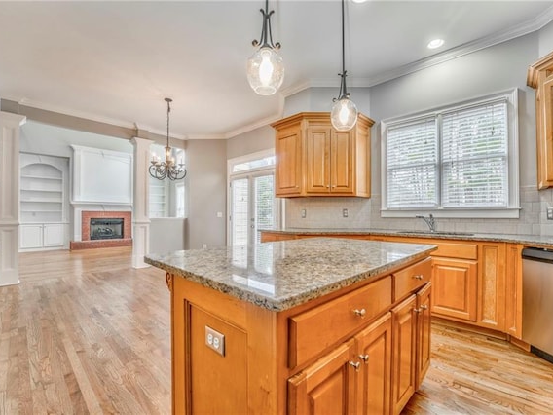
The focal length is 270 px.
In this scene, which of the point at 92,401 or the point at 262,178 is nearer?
the point at 92,401

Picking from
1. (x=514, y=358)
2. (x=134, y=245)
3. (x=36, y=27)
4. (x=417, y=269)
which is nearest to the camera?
(x=417, y=269)

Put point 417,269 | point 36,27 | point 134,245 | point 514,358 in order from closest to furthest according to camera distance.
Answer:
point 417,269 < point 514,358 < point 36,27 < point 134,245

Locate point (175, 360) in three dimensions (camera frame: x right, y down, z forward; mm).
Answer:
(-422, 642, 1141)

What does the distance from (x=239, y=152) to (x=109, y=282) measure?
341cm

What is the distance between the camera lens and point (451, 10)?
2.54 m

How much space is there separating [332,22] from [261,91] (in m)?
1.52

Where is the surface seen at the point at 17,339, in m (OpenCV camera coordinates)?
(-2.27, 1.15, 2.38)

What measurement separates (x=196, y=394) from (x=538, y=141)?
134 inches

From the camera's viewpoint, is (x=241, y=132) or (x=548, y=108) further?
(x=241, y=132)

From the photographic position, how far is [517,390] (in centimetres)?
176

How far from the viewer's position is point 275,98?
444 cm

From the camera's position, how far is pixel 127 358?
210cm

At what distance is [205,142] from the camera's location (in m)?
6.34

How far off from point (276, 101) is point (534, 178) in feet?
11.4

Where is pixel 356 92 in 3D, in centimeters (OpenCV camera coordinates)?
(113, -163, 387)

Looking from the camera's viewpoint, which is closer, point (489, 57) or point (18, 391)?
point (18, 391)

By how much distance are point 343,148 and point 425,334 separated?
98.2 inches

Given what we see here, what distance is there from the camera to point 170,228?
621 cm

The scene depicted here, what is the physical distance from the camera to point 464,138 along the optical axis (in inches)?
120

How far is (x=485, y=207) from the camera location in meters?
2.91

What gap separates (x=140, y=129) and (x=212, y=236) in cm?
271

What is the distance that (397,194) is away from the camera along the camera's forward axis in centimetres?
358
